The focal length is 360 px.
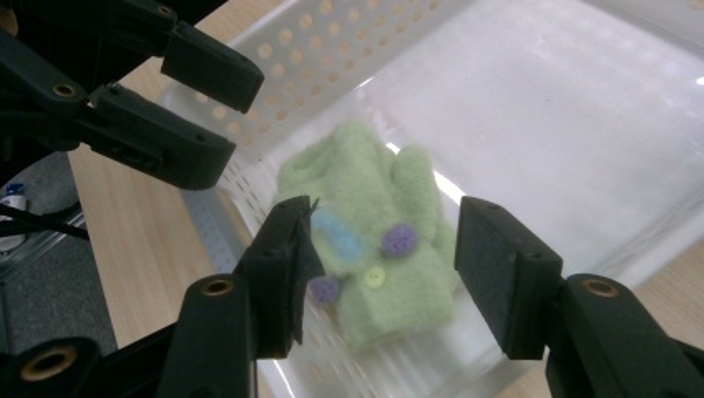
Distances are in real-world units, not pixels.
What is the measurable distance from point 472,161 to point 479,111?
3.6 cm

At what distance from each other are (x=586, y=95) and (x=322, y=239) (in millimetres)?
178

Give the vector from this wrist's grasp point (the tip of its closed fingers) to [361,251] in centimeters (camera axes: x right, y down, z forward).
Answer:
(-0.4, 1.6, 5.8)

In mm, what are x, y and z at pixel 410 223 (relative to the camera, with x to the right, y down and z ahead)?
(29, 11, 171)

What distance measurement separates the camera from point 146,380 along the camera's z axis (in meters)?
0.062

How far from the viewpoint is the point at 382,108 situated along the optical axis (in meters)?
0.254

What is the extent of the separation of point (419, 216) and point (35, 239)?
5.164 feet

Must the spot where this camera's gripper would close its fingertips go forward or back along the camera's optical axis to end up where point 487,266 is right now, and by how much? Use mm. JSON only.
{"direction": "back", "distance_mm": 28}

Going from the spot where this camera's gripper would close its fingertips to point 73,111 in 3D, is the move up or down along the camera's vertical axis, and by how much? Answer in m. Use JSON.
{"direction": "up", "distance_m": 0.034}

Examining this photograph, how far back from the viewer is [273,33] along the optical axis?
0.208 metres

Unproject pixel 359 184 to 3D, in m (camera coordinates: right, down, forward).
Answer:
(0.004, -0.007, 0.168)

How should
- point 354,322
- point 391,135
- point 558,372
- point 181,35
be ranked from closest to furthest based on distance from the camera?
point 558,372, point 181,35, point 354,322, point 391,135

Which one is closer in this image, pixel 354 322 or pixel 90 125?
pixel 90 125

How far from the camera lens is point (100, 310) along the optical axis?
41.43 inches

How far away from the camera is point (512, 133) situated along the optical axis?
21.7cm

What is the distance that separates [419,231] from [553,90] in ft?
0.438

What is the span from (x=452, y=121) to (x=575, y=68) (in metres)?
0.081

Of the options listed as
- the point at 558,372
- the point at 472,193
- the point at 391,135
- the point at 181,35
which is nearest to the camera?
the point at 558,372

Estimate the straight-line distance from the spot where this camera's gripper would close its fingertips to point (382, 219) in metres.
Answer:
0.055

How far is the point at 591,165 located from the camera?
0.196 m

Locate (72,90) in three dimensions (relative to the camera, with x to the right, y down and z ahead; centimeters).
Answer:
(-8.3, -3.3, 10.7)

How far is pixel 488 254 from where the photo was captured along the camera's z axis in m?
0.084

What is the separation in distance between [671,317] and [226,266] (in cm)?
19.7

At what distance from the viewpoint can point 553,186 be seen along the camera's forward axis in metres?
0.197

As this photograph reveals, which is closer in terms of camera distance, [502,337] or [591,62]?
[502,337]

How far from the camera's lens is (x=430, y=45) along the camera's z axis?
0.263 m

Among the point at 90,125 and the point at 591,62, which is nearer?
the point at 90,125
